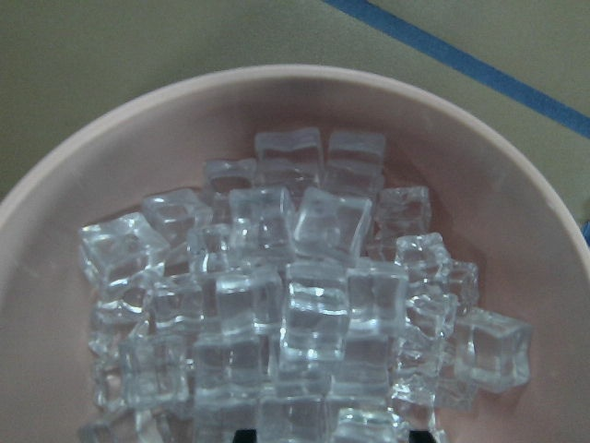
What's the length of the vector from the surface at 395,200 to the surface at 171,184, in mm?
89mm
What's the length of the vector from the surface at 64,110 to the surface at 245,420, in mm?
161mm
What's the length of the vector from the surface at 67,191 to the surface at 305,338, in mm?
94mm
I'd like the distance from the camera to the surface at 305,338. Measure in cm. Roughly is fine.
16cm
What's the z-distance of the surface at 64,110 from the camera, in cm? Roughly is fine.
20cm
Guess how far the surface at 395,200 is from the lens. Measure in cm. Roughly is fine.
17cm
